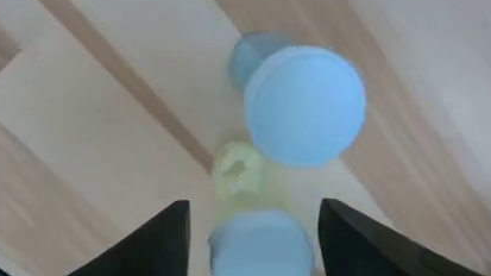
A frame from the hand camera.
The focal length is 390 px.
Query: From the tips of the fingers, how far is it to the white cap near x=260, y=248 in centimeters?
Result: 1.5
